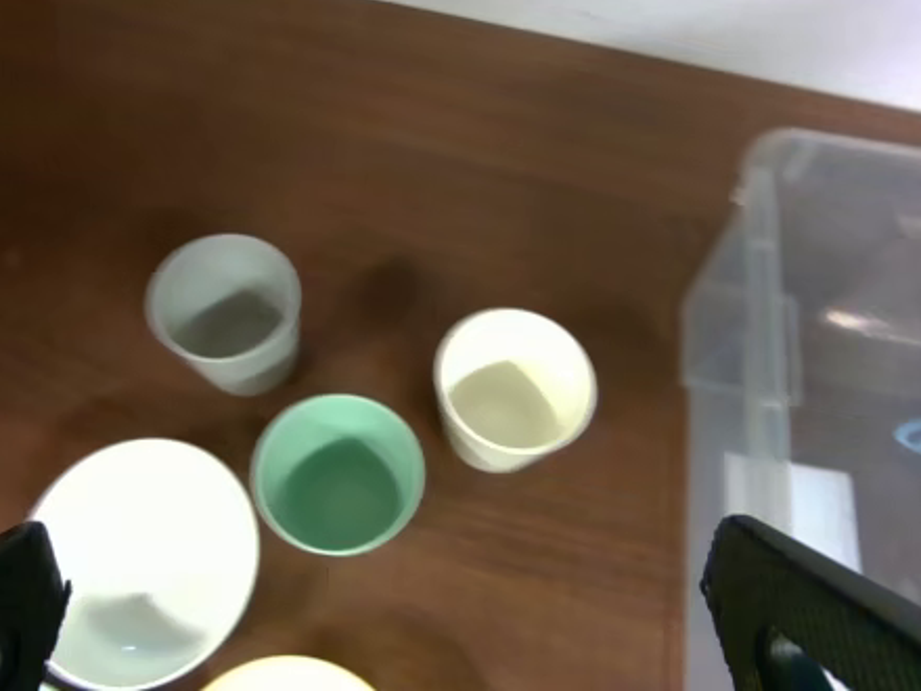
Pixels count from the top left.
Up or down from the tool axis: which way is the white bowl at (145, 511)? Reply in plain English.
You'd move down.
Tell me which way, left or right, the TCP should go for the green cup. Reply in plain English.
Left!
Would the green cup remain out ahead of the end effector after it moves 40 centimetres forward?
no
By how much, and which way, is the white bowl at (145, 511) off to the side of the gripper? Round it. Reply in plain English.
14 centimetres left.
